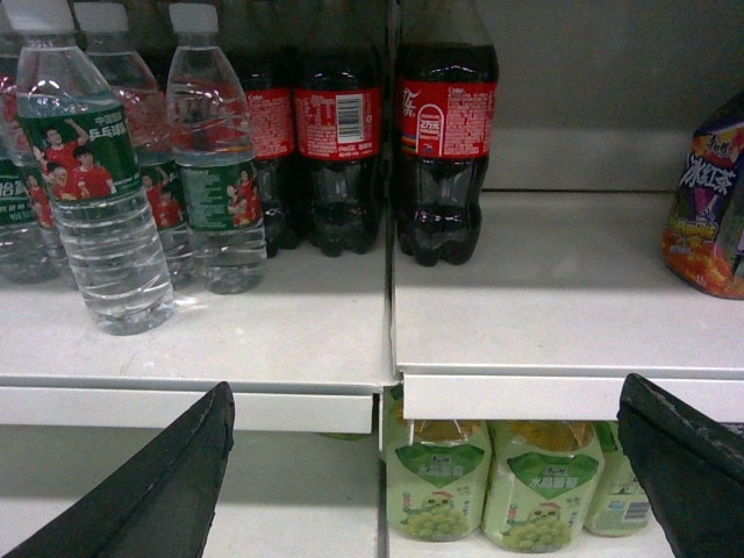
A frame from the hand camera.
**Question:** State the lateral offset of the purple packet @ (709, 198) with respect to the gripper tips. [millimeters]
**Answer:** For the purple packet @ (709, 198): 255 mm right.

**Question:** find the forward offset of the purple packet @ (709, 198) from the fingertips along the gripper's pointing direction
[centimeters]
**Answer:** It's 29.1 cm.

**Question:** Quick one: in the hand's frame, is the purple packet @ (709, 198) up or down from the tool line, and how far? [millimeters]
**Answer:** Shift 53 mm down.

